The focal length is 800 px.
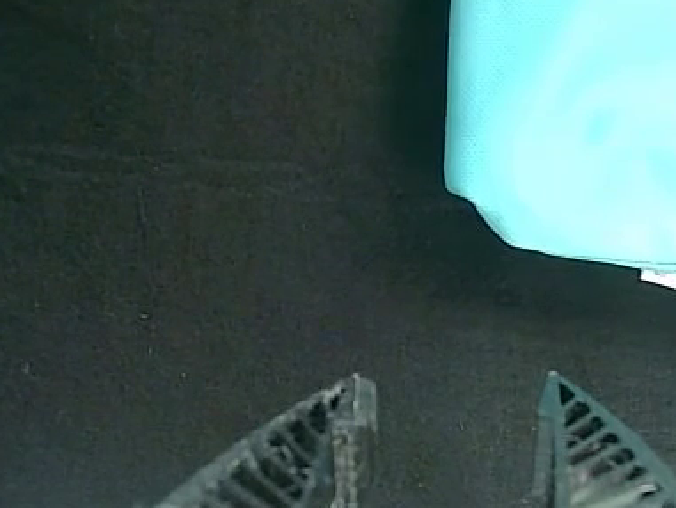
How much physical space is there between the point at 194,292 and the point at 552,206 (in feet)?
0.411

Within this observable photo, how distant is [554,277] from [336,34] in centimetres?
11.5

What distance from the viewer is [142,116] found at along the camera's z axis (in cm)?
28.4

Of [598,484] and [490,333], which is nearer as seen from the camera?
[598,484]

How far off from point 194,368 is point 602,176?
5.94 inches

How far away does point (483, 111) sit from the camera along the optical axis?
0.247 meters

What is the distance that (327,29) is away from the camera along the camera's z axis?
0.284 m

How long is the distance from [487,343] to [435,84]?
0.094m

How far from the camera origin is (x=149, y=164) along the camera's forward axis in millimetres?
284

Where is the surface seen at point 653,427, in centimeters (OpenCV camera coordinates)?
(11.3, 6.2, 28.2)

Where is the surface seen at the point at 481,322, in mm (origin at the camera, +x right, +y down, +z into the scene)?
(51, 24, 283)

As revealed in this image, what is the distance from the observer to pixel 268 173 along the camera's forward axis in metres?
0.284

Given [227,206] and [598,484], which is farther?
[227,206]

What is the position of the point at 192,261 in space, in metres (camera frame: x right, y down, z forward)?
(-0.050, 0.003, 0.283)

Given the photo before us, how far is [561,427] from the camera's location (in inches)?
4.54

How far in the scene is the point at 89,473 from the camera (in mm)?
283

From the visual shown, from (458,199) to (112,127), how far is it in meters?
0.122

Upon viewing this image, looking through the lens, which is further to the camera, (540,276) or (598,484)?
(540,276)

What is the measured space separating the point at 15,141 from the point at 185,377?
0.323ft

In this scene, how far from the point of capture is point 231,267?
28.3 cm

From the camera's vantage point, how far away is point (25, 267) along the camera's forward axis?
28.3cm
